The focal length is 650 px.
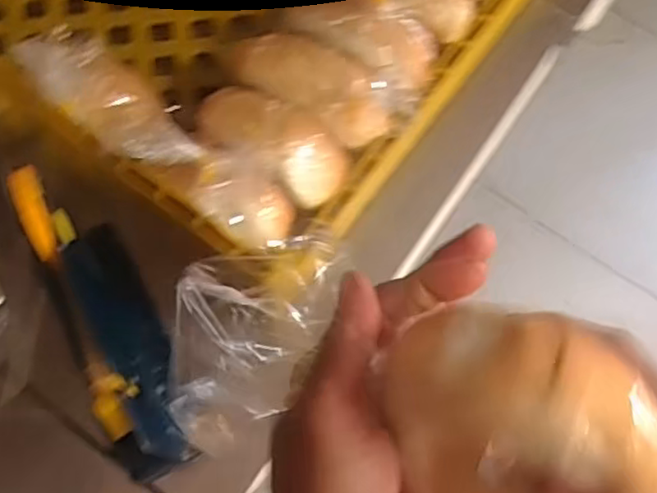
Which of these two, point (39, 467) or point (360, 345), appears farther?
point (39, 467)

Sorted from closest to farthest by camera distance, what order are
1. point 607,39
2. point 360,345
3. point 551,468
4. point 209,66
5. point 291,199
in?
point 551,468
point 360,345
point 291,199
point 209,66
point 607,39

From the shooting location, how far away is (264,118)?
51.0 cm

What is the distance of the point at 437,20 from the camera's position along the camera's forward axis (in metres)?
0.569

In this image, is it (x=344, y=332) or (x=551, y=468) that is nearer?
(x=551, y=468)

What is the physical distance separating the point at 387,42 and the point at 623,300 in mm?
1102

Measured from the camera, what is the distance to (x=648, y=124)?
1547mm

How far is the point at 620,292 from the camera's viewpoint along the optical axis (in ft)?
4.677

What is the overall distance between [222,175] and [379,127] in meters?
0.150

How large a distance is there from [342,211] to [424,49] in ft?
0.521

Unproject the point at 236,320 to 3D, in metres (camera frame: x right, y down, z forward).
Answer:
(-0.037, 0.030, 0.261)

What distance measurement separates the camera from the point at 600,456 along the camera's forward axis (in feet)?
0.670

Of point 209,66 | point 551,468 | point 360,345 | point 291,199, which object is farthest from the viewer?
point 209,66

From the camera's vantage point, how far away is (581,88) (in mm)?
1580

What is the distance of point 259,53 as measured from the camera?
0.549m

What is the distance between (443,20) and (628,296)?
1.058m

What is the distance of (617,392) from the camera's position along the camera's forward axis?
0.691ft

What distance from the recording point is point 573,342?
216mm

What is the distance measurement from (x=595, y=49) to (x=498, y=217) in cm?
48.2

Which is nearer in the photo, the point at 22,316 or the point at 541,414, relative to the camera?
the point at 541,414

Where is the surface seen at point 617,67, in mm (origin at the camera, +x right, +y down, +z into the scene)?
(693, -428, 1551)

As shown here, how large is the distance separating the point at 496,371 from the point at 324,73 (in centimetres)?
37.1

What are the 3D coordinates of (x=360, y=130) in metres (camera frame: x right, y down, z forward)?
(0.026, -0.097, 0.542)
